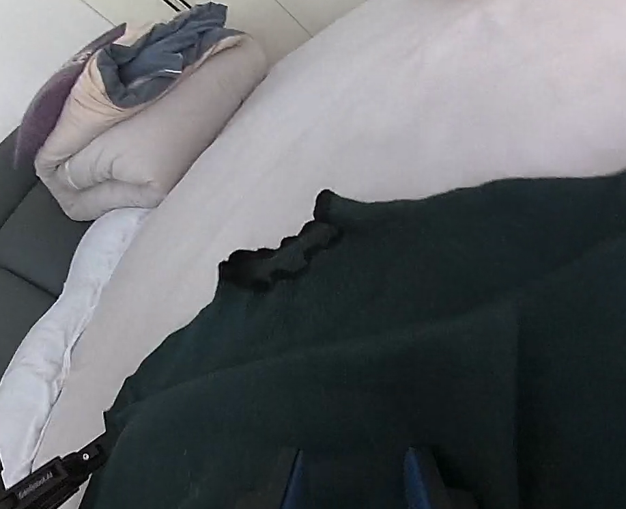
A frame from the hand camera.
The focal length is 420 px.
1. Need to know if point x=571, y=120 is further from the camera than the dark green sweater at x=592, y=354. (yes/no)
yes
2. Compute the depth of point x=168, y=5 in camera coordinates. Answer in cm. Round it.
roughly 218 cm
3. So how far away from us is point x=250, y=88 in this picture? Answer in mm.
roughly 1319 mm
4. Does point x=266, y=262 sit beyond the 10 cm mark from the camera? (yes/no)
yes
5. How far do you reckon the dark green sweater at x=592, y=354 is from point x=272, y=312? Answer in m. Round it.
roughly 0.18 m
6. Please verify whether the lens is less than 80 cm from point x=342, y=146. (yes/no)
yes
